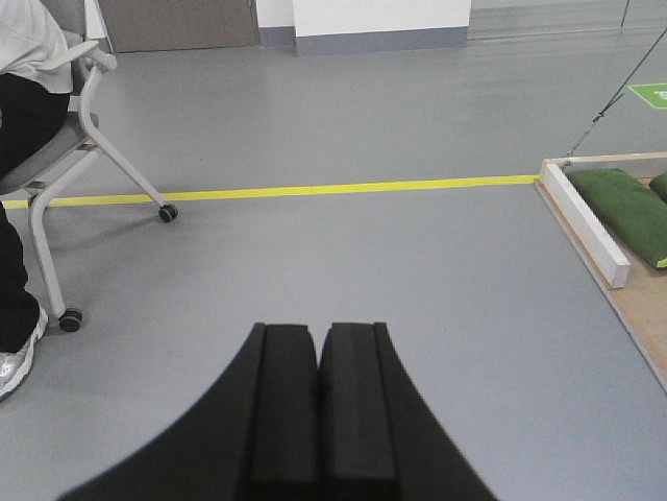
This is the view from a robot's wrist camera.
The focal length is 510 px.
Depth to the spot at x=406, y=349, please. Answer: 122.9 centimeters
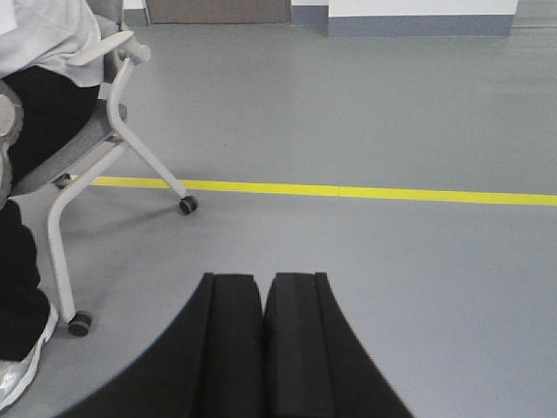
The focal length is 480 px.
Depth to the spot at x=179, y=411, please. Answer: 7.7 centimeters
